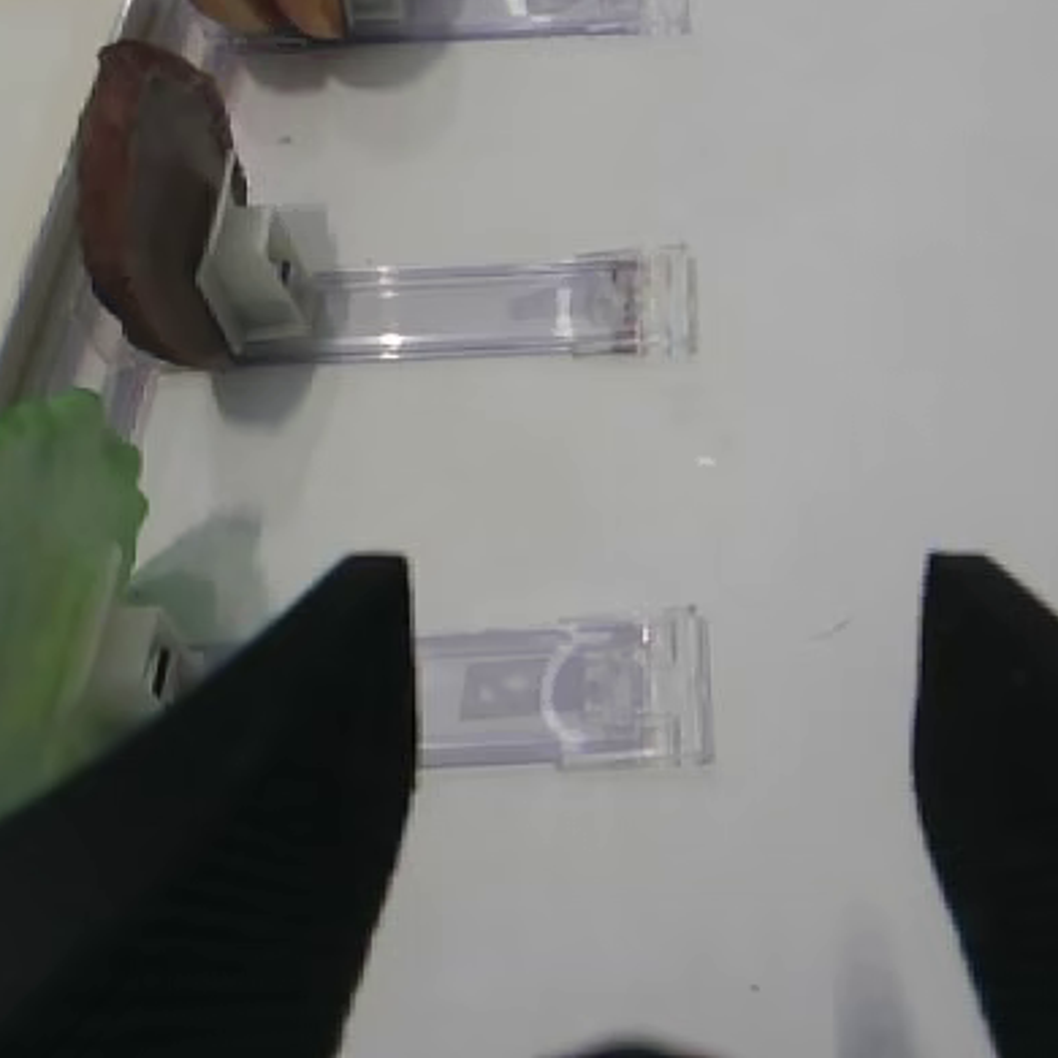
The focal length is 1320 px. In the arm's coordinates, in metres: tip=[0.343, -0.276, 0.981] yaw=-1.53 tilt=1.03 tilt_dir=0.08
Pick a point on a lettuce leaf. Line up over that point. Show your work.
Lettuce leaf: pixel (25, 598)
Going straight down, the gripper lands: below the image
Error right in the image ≈ -0.141 m
Error up in the image ≈ 0.077 m
Image right, in the arm's axes = (cos(yaw), sin(yaw)) = (cos(-1.53), sin(-1.53)) = (0.041, -0.999)
Image up, in the arm's axes = (-sin(yaw), cos(yaw)) = (0.999, 0.041)
Move = error right · image right + error up · image up = -0.141 · (0.041, -0.999) + 0.077 · (0.999, 0.041) = (0.071, 0.144) m
New position = tip + move = (0.343, -0.276) + (0.071, 0.144) = (0.414, -0.132) m
Distance to move = √(0.071² + 0.144²) = 0.161 m
Lined up before the move (within 0.02 m)? 0.161 ≥ 0.02, so no
